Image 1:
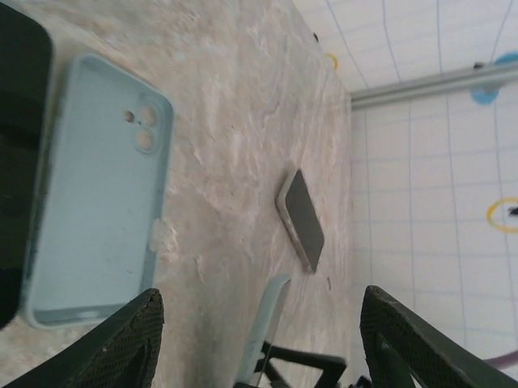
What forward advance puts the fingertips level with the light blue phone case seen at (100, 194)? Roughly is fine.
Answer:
About 10 centimeters
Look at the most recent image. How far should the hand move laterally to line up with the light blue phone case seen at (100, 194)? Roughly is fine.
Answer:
10 centimeters left
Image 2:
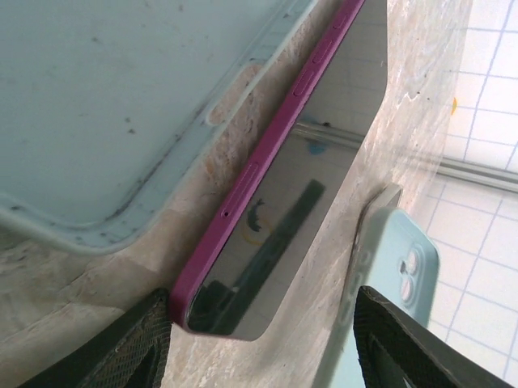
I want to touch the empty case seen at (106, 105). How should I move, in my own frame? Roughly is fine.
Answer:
3 centimeters left, 6 centimeters up, 1 centimeter back
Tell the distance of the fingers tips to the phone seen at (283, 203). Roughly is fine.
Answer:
About 4 centimeters
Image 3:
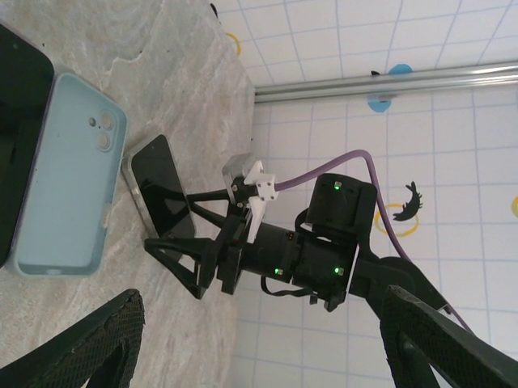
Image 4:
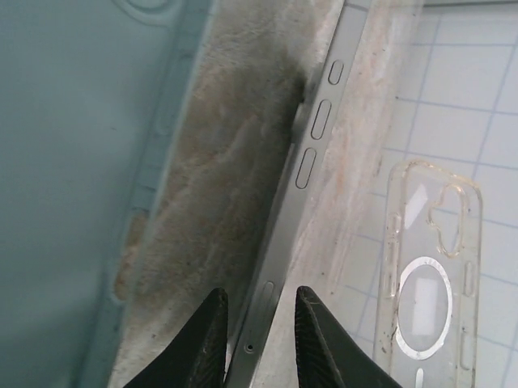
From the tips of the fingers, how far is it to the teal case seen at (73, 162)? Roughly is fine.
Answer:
About 6 centimeters
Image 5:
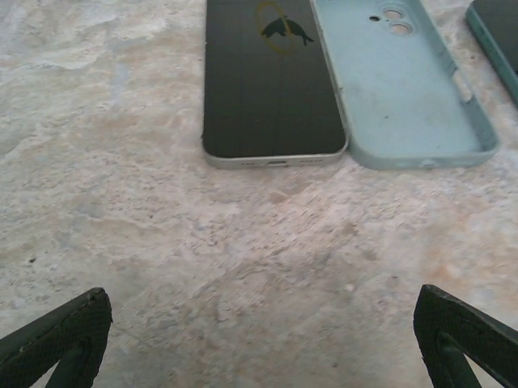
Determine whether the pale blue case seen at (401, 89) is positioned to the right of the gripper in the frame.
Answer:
Yep
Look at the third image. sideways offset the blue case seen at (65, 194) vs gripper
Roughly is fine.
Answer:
15 centimeters left
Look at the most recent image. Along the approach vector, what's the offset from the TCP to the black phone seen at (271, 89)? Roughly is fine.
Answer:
About 11 centimeters
